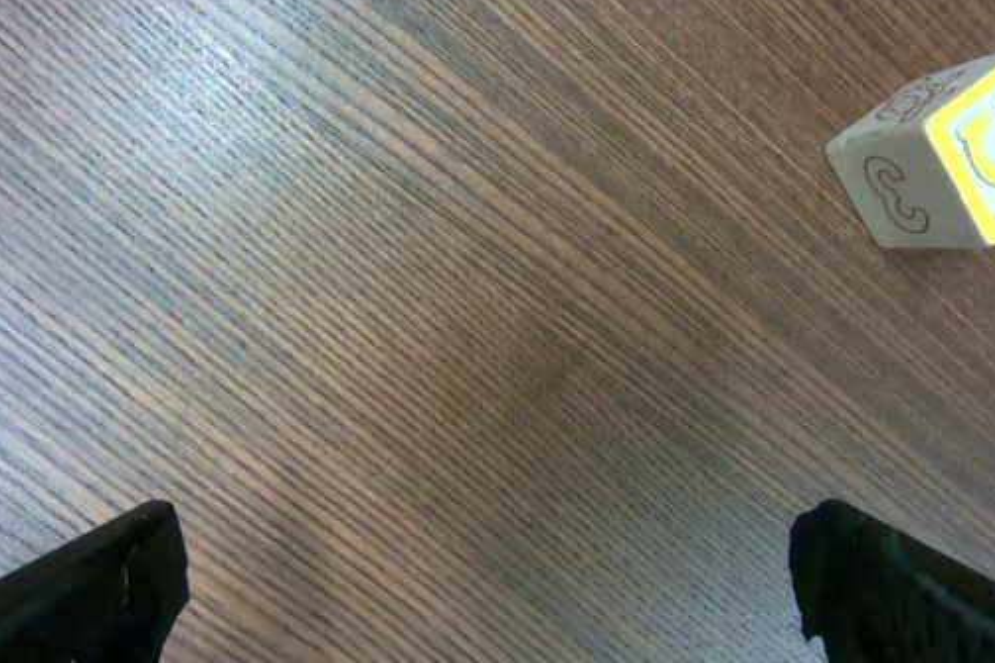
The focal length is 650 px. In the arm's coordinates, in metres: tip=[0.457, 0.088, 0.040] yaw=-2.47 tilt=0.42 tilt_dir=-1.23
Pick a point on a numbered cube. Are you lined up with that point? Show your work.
Numbered cube: pixel (966, 151)
Going straight down, the gripper lands at: (463, 440)
Gap right in the picture ≈ 0.097 m
Gap up in the picture ≈ 0.064 m
Picture right, in the arm's axes = (cos(yaw), sin(yaw)) = (cos(-2.47), sin(-2.47)) = (-0.783, -0.622)
Picture up, in the arm's axes = (-sin(yaw), cos(yaw)) = (0.622, -0.783)
Move = gap right * picture right + gap up * picture up = 0.097 * (-0.783, -0.622) + 0.064 * (0.622, -0.783) = (-0.036, -0.110) m
Goal = tip + move = (0.457, 0.088) + (-0.036, -0.110) = (0.421, -0.022) m
Length of the move = sqrt((-0.036)^2 + (-0.110)^2) = 0.116 m
Lined up (within 0.02 m)? 0.116 >= 0.02, so no
